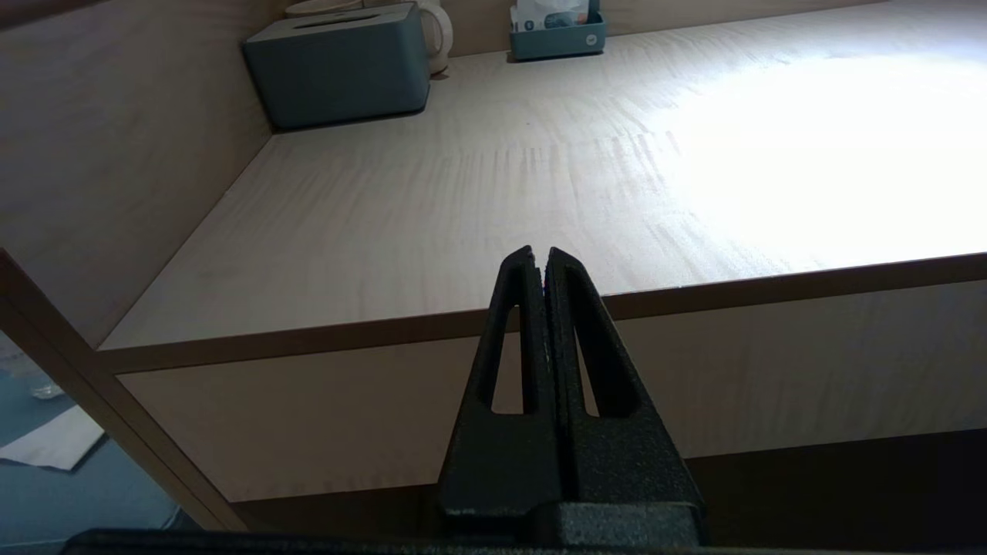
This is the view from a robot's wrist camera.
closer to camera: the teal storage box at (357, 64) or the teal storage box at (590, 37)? The teal storage box at (357, 64).
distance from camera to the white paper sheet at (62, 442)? About 54.3 cm.
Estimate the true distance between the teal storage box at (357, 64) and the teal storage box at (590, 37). About 29.3 cm.
